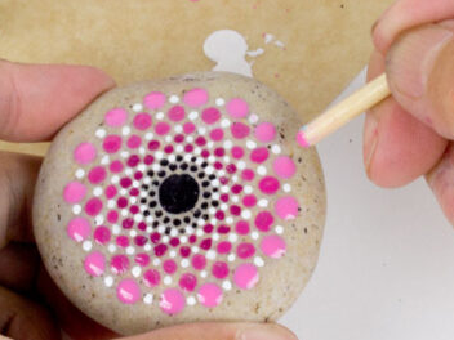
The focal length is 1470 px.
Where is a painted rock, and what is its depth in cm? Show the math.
Location: (181, 204)
Opposite edges: (34, 227), (323, 183)
Size in the image = sqrt((323 - 34)^2 + (227 - 183)^2) = 292 px
Physical size: about 5.8 cm
Depth = focal length * physical size / size in the image = 1470 * 5.8 / 292 = 29.2 cm
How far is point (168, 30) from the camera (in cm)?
35.0
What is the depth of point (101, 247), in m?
0.29
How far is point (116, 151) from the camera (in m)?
0.29
